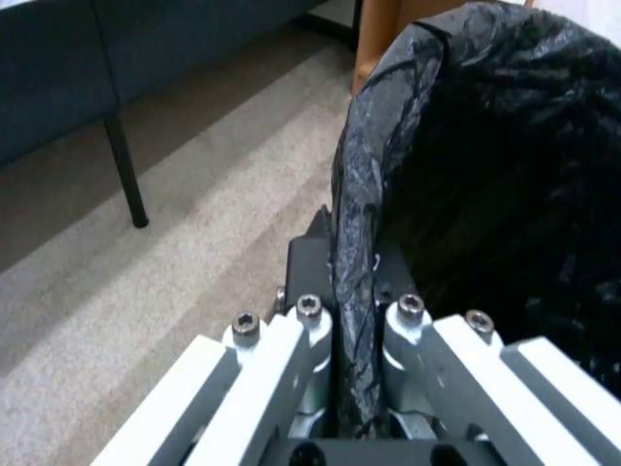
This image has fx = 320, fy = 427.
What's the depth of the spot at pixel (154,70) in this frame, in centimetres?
52.9 cm
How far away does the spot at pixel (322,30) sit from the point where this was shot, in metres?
1.324 m
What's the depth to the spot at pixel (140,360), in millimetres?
446 mm
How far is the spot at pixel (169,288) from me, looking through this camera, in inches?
20.5 in
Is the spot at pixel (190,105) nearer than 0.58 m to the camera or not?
nope
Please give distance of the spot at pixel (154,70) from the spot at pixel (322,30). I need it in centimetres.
95.9 cm
